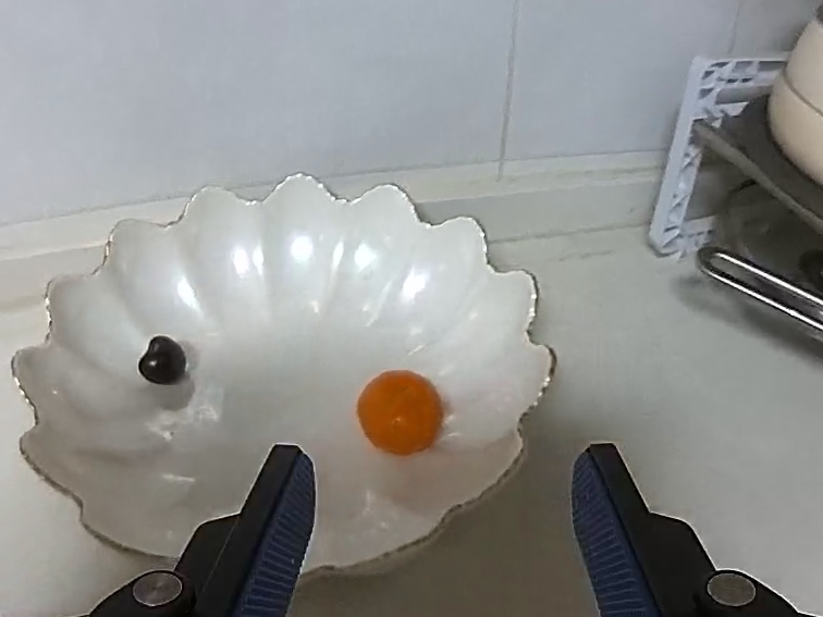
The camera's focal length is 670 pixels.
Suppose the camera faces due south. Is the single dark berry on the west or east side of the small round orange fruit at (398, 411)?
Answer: east
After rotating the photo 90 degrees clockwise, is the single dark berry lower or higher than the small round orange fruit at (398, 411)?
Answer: higher
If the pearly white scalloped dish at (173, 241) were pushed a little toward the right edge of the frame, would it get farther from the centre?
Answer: no
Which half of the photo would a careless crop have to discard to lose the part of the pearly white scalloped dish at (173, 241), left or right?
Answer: left
